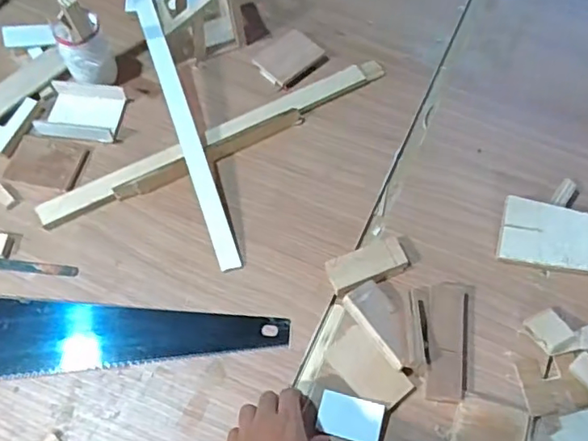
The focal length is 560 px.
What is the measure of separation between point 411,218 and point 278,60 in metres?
0.304

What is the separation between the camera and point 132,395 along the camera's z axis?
62.6cm

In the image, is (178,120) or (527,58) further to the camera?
(527,58)

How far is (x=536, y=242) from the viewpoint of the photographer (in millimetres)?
682

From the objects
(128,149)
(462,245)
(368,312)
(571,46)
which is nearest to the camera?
(368,312)

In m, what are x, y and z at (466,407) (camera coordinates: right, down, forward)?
(0.188, 0.204, 0.602)

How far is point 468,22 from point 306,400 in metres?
0.647

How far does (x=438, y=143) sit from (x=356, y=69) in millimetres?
164

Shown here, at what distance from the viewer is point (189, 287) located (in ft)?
2.240

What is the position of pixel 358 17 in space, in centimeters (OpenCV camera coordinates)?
(10.5, -33.1, 90.9)

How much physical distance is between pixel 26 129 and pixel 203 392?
43.3 centimetres

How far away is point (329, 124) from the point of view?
2.610ft

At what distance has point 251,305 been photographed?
2.203 ft

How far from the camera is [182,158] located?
2.412 ft

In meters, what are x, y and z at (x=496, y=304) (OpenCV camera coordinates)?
(0.245, 0.102, 0.667)

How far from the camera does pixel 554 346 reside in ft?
2.023

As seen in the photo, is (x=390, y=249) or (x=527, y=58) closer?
(x=390, y=249)

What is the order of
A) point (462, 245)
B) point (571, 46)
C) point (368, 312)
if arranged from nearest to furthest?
point (368, 312), point (462, 245), point (571, 46)

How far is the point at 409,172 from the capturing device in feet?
2.496

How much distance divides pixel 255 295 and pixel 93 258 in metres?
0.207

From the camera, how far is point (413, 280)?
678 millimetres

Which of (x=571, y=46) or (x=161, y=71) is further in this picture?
(x=571, y=46)

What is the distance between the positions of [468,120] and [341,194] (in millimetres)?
223
